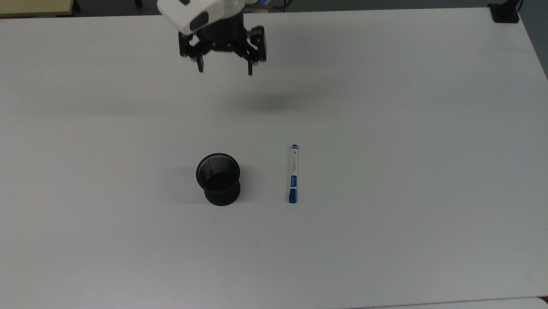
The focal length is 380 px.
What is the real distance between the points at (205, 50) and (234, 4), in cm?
13.1
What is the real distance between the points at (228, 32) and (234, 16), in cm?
2.9
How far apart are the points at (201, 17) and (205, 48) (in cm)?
12.1
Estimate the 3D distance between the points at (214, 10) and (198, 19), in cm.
2.5
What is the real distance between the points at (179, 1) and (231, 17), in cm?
8.2
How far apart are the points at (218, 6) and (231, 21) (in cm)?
4.8
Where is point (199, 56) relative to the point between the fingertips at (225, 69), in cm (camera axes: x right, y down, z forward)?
-4.1, -1.2, -5.0
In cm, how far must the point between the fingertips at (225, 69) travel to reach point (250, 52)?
6.8
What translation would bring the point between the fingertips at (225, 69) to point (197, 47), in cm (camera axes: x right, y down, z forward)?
-4.6, -3.1, -4.2
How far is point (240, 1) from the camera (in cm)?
54.9
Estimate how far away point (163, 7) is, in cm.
52.8
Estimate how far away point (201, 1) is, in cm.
51.8
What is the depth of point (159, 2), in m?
0.531
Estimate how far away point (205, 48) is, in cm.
64.9
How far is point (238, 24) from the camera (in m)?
0.594
